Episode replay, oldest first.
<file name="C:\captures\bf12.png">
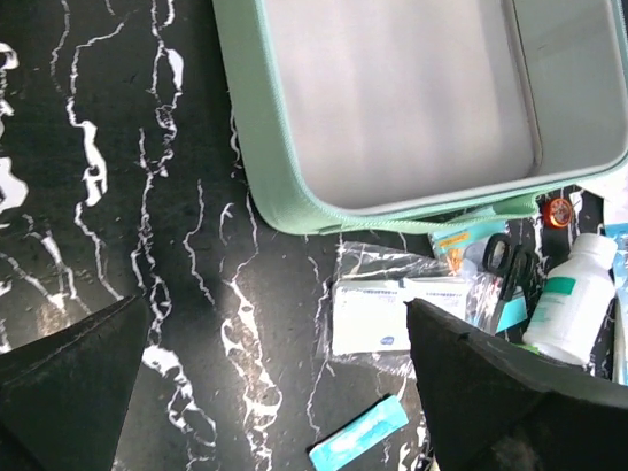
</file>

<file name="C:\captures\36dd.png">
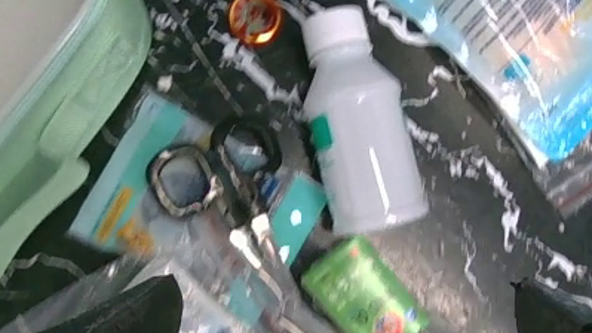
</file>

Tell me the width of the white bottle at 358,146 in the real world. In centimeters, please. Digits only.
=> 4.1
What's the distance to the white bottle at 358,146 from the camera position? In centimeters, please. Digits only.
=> 25.1
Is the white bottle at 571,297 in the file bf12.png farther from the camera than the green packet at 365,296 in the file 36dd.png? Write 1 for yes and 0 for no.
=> 1
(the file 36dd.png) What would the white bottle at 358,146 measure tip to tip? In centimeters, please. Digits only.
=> 10.0
